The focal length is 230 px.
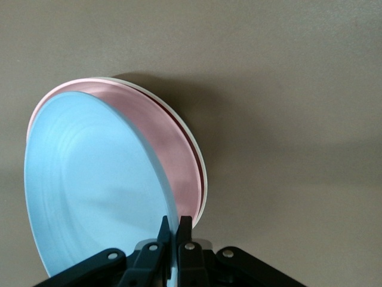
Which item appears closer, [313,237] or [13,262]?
[313,237]

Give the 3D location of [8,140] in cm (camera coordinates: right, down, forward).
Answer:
(-24.9, -0.5, 30.9)

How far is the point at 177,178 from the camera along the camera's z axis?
0.204 meters

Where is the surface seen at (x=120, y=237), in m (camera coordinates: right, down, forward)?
(-0.068, 0.088, 0.217)

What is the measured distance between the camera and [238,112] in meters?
0.212

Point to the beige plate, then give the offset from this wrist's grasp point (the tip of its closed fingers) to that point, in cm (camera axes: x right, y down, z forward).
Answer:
(202, 173), offset (2.0, -3.2, 5.4)

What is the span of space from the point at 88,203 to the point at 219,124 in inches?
5.94

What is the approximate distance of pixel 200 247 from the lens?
11.7 cm

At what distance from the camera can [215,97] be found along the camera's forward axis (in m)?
0.211

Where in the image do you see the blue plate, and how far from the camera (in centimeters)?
(90, 186), 22.3 centimeters

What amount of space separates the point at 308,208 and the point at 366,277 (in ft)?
0.303

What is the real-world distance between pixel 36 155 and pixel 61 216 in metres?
0.067

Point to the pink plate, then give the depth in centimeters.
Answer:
(161, 137), 20.1 centimeters

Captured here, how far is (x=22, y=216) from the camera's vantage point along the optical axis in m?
0.357

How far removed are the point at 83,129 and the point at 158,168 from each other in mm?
100

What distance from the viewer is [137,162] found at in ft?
0.639

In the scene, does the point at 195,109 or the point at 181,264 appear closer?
the point at 181,264

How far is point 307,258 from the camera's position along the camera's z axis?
242 mm

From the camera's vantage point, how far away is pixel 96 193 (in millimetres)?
222
